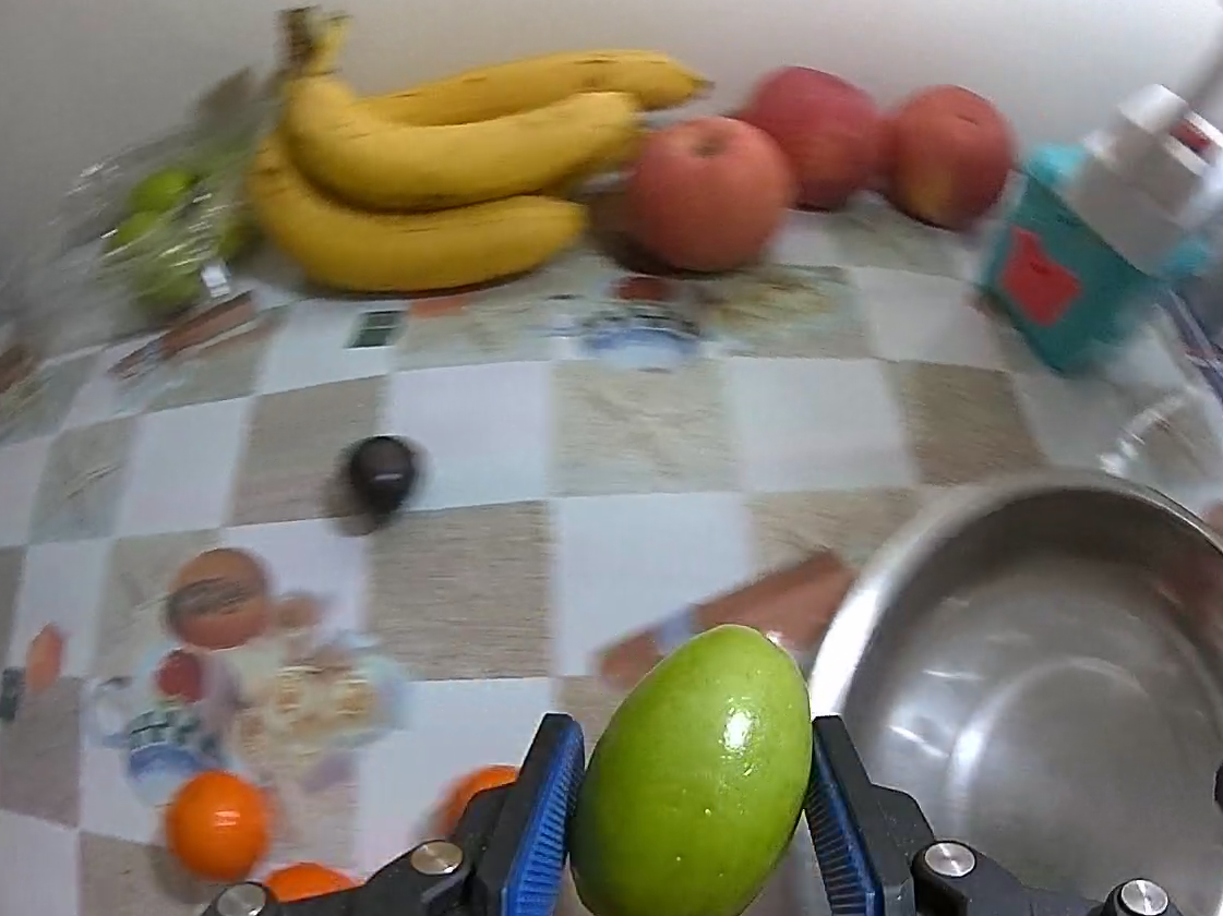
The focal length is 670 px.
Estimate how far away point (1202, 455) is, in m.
0.27
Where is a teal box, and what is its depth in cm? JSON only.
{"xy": [1071, 278], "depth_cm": 24.0}
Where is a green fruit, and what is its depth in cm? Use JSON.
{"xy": [692, 786], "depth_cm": 9.2}
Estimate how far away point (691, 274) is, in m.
0.28
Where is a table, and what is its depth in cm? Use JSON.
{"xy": [477, 398], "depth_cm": 24.4}
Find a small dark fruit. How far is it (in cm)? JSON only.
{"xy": [384, 478], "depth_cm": 20.7}
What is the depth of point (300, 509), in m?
0.22
